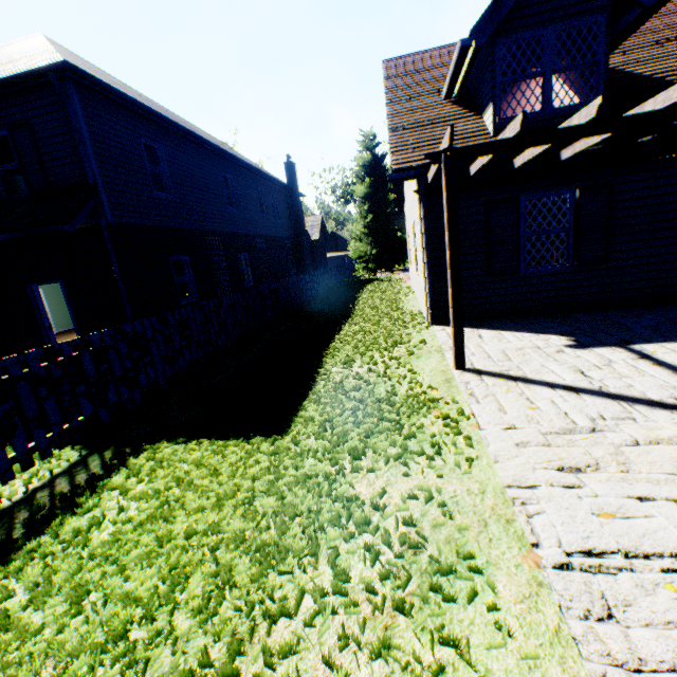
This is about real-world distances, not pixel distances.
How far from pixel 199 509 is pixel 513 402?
3.42 meters

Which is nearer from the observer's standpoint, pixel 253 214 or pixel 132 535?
pixel 132 535

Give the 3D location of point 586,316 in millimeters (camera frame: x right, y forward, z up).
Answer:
(5081, 6934, 444)

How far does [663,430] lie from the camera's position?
304 centimetres

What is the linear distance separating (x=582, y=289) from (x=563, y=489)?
255 inches

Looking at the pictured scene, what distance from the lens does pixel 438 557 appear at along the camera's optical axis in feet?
6.91

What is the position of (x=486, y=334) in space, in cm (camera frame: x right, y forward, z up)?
(290, 666, 7)

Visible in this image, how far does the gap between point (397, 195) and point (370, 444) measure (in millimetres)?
14794

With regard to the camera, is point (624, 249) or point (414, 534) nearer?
point (414, 534)

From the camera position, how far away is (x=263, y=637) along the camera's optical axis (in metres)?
1.79

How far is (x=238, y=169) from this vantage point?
54.6 feet

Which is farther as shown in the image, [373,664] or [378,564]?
[378,564]

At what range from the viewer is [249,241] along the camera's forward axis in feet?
56.1

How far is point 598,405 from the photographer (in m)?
3.59

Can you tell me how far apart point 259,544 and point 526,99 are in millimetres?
15809

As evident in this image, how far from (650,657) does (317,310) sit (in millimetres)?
10866

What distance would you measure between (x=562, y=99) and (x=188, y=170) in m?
13.8

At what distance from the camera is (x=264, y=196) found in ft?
64.6

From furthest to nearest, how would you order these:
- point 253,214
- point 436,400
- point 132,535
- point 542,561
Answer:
point 253,214
point 436,400
point 132,535
point 542,561

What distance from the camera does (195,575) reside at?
7.38 ft

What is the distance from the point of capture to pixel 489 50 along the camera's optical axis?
6.80 m

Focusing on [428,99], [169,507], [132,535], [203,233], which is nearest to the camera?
[132,535]

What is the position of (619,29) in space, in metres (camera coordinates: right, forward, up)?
(5.40, 6.51, 5.95)
